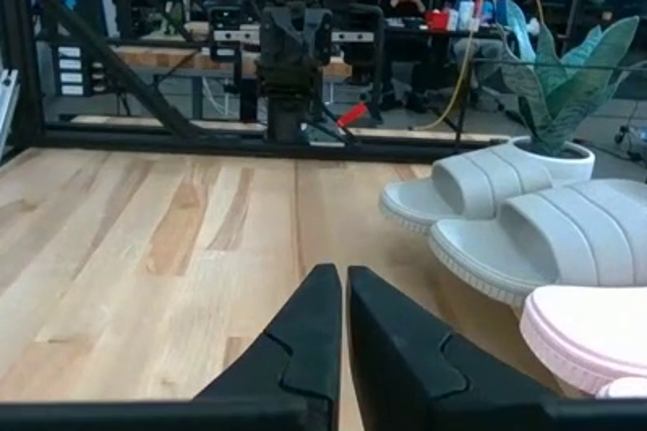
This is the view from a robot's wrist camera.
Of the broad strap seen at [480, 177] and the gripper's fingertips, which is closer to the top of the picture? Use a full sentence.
The broad strap seen at [480, 177] is closer to the top edge than the gripper's fingertips.

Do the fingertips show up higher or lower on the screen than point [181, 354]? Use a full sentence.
The fingertips are higher in the image.

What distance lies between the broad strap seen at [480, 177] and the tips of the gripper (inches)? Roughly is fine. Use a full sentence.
Distance from the claw tips to the broad strap seen at [480, 177] is estimated at 14 in.

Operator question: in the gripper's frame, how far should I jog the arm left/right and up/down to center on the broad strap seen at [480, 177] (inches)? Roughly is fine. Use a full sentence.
The alignment correction needed for the broad strap seen at [480, 177] in the gripper's frame is 5 in right and 3 in down.

